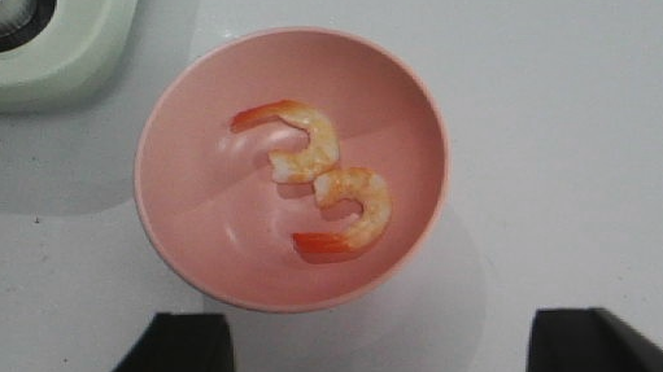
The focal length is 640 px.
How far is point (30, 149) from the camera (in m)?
0.34
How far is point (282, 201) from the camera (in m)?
0.32
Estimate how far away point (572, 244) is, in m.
0.32
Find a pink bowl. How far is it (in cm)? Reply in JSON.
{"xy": [217, 217], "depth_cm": 31.0}
